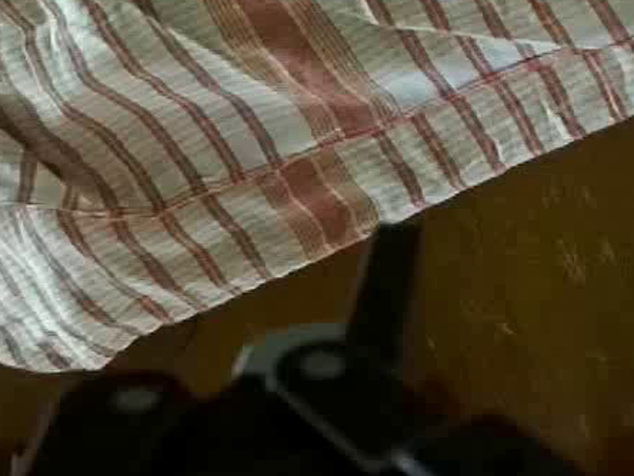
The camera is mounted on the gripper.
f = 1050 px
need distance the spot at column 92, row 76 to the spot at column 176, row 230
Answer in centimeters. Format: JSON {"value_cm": 11.6}
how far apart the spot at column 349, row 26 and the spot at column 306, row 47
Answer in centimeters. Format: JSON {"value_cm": 3.0}
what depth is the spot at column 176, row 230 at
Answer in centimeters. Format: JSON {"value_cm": 72.5}
